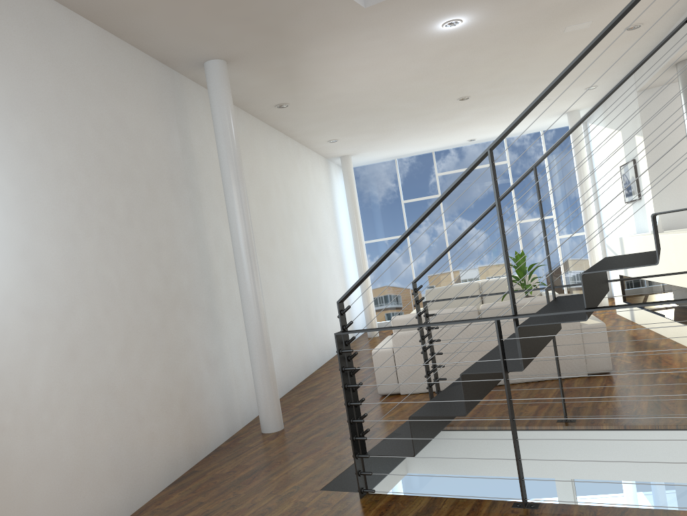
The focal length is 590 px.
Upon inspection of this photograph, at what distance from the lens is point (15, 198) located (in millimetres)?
2335

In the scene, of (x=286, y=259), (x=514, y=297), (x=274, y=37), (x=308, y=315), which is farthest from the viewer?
(x=308, y=315)

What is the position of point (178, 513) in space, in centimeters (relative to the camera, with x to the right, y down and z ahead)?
(-74, 108, 267)

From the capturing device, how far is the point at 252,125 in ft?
17.0

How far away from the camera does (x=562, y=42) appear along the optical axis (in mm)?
4523

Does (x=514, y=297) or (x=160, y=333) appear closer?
(x=514, y=297)

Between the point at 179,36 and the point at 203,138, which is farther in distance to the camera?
the point at 203,138

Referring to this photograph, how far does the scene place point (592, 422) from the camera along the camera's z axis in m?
3.04

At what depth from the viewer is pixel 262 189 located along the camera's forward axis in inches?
204

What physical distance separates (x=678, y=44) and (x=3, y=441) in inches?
197

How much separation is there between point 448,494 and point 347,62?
6.58m

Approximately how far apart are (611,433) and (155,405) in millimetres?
2302

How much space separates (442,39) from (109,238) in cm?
258

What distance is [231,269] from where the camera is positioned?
14.0 feet

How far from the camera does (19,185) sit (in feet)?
7.76

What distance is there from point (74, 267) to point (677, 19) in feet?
14.7

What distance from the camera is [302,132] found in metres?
6.12

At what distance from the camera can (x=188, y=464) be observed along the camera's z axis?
130 inches

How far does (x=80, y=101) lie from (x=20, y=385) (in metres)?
1.39

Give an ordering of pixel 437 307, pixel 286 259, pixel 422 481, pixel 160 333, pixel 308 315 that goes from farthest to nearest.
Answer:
pixel 422 481 → pixel 437 307 → pixel 308 315 → pixel 286 259 → pixel 160 333

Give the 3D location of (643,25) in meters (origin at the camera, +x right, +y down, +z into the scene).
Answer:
(2.23, -1.84, 4.42)

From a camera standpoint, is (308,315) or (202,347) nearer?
(202,347)

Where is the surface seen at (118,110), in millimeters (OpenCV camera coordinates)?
(-1189, -861, 3143)
